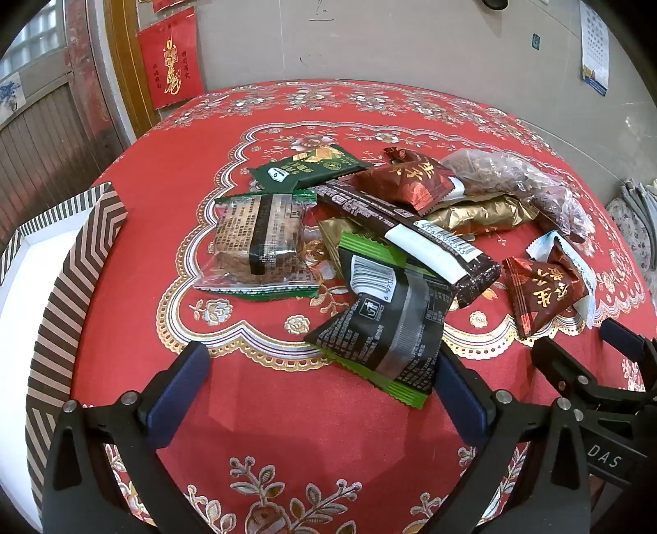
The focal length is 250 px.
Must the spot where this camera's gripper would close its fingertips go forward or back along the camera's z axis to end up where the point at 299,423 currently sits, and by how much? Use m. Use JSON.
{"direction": "back", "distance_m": 0.035}

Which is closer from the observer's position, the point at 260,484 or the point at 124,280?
the point at 260,484

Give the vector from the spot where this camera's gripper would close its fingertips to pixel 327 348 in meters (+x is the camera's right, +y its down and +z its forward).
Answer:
(0.005, -0.001, -0.027)

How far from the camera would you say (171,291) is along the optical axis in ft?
0.449

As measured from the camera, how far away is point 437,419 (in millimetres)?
93

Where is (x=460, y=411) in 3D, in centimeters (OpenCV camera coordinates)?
(5.2, 5.1, 6.9)

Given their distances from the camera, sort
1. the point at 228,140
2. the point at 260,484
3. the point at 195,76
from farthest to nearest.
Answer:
the point at 195,76 → the point at 228,140 → the point at 260,484

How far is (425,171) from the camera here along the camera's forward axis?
0.454 ft

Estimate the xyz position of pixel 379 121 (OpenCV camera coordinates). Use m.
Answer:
(0.084, -0.196, 0.287)

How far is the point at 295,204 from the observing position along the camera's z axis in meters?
0.143

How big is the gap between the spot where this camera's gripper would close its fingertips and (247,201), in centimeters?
8.9

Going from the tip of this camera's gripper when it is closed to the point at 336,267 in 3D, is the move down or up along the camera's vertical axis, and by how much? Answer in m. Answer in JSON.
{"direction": "up", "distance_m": 0.036}

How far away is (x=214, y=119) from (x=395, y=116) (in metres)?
0.269

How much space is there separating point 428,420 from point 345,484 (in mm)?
47

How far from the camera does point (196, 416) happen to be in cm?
9.5

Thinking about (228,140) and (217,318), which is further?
(228,140)

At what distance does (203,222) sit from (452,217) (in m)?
0.170

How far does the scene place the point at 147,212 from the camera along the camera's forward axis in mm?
185

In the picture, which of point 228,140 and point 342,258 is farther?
point 228,140

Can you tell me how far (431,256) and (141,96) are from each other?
0.757 metres

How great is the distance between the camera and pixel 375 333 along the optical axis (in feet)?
0.300

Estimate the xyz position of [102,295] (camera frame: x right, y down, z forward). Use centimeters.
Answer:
(-15.4, 1.8, 13.4)

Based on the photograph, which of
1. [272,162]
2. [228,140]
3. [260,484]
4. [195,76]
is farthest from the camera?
[195,76]

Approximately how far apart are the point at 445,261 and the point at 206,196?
0.602 ft

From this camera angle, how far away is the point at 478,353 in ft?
0.363

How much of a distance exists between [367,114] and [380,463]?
37.4 cm

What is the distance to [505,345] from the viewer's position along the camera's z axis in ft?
0.365
